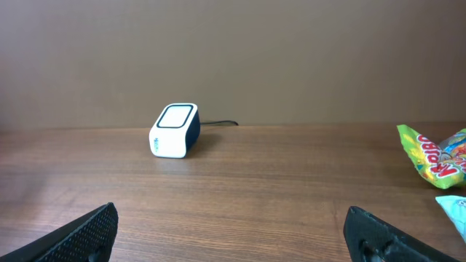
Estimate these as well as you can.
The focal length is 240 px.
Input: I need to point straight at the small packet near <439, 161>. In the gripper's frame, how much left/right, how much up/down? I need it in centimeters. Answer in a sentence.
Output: It's 31.5 centimeters right and 11.9 centimeters down in the gripper's frame.
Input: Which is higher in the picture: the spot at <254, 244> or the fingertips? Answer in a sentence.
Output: In the picture, the fingertips appear higher than the spot at <254, 244>.
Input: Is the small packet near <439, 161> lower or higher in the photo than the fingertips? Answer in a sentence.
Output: In the photo, the small packet near <439, 161> appears higher than the fingertips.
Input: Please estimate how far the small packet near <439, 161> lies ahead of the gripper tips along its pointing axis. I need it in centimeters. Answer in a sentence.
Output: Along the tool axis, the small packet near <439, 161> sits beyond the tool tip by 23.4 centimeters.
